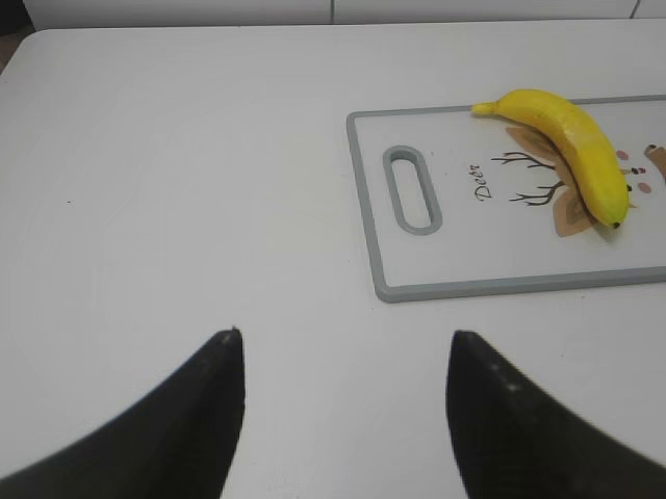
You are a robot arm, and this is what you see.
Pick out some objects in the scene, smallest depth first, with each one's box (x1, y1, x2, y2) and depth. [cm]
white cutting board: [348, 97, 666, 301], 43.4 cm
yellow banana: [472, 89, 630, 228], 44.5 cm

